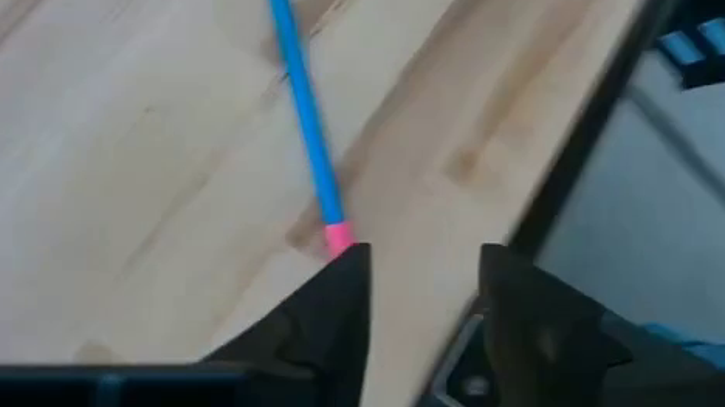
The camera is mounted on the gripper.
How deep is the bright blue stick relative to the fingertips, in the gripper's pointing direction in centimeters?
10
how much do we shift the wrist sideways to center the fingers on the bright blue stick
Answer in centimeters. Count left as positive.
4
